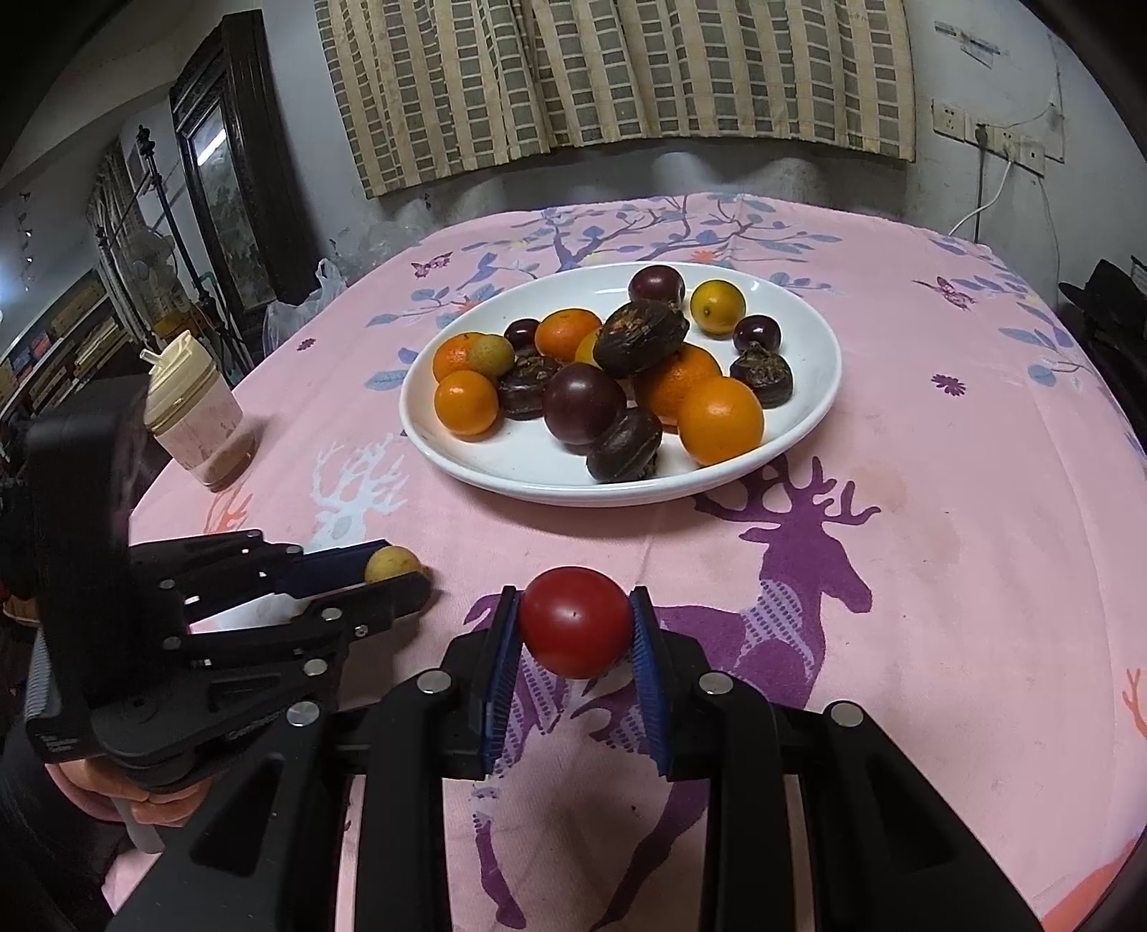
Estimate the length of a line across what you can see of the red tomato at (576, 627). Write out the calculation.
True size ≈ 3.0 cm
Edges: (576, 566), (576, 680)
Apparent size = 680 - 566 = 114 px
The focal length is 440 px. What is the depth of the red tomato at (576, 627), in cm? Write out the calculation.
Depth = focal length × true size / apparent size = 440 × 3.0 / 114 = 11.6 cm
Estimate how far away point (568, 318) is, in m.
0.25
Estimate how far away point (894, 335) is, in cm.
25.3
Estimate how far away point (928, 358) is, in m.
0.23
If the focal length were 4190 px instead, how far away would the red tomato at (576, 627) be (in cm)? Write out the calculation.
Depth = focal length × true size / apparent size = 4190 × 3.0 / 114 = 110.3 cm
